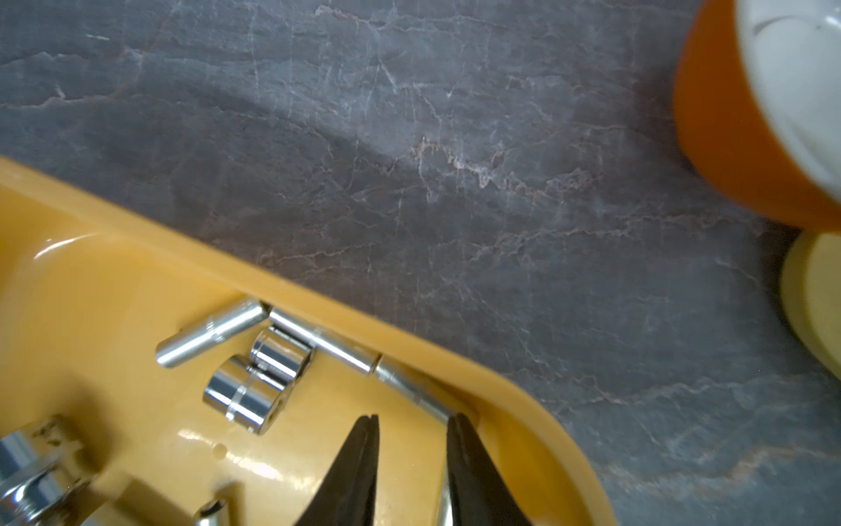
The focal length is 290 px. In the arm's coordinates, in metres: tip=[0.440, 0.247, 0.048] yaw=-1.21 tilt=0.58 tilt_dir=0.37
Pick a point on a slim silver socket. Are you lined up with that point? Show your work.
Slim silver socket: at (411, 387)
Spot straight below the gripper: (413, 406)
Gap right in the picture ~ -0.001 m
Gap up in the picture ~ 0.007 m
Picture right, in the arm's axes = (cos(yaw), sin(yaw)) = (cos(-1.21), sin(-1.21)) = (0.353, -0.936)
Picture up, in the arm's axes = (-sin(yaw), cos(yaw)) = (0.936, 0.353)
Move = gap right * picture right + gap up * picture up = -0.001 * (0.353, -0.936) + 0.007 * (0.936, 0.353) = (0.006, 0.003) m
New position = tip + move = (0.440, 0.247) + (0.006, 0.003) = (0.446, 0.250) m
Length of the move = sqrt(0.006**2 + 0.003**2) = 0.007 m
Lined up (within 0.02 m)? 0.007 < 0.02, so yes
